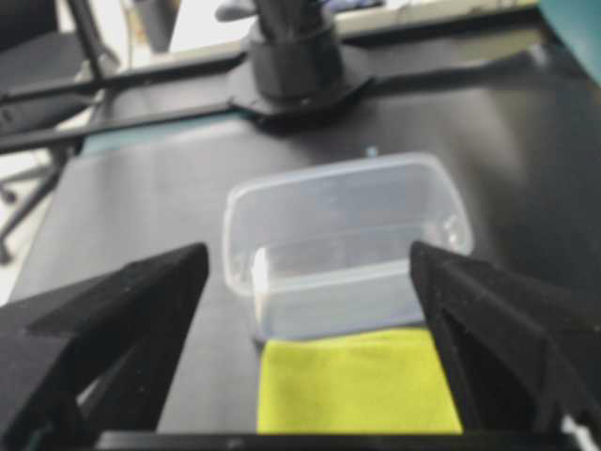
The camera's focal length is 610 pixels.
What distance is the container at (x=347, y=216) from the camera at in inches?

20.3

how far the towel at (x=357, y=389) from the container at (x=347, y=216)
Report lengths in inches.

6.4

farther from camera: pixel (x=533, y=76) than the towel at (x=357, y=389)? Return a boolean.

True

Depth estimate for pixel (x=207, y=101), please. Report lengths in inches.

28.1

